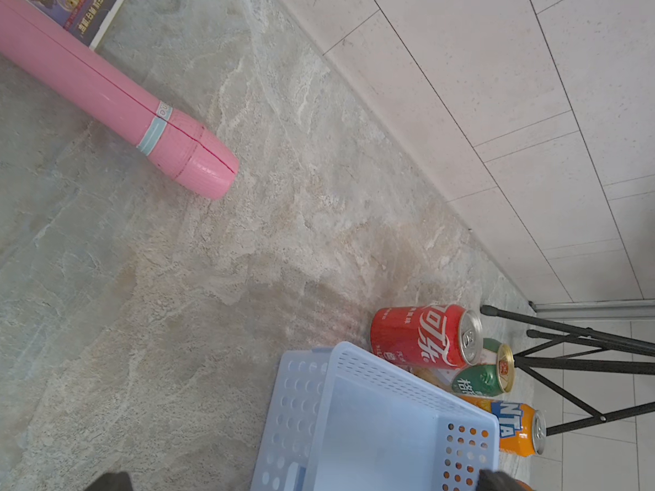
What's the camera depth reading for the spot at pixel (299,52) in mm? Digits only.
419
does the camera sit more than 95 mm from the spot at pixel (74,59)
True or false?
true
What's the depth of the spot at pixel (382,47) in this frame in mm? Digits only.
453
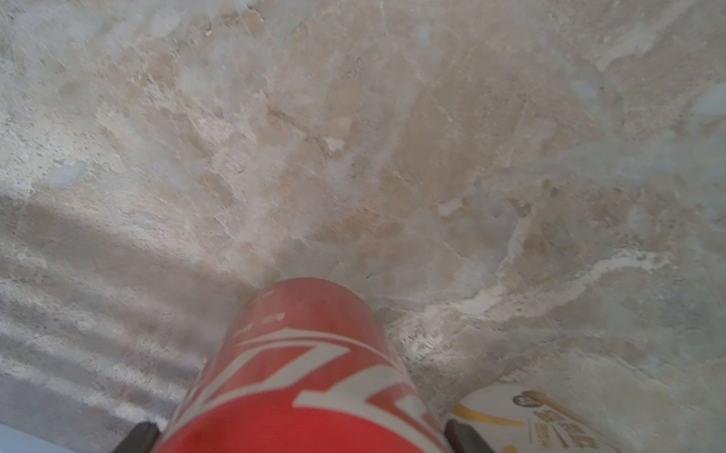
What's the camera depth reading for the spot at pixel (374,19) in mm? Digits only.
170
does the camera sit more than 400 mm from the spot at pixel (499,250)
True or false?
false
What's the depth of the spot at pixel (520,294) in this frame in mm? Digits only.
186
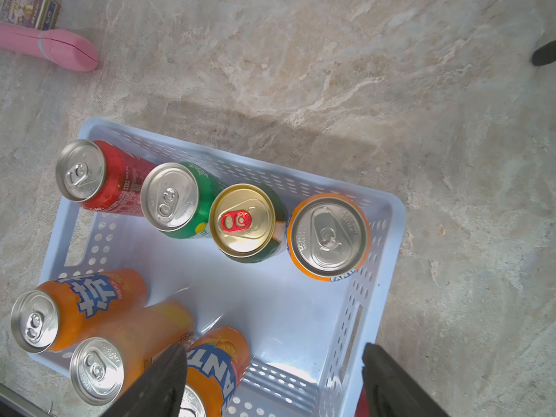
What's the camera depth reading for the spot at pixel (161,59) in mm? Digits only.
354
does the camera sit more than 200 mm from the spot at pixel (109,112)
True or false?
true
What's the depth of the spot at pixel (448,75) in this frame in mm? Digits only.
279
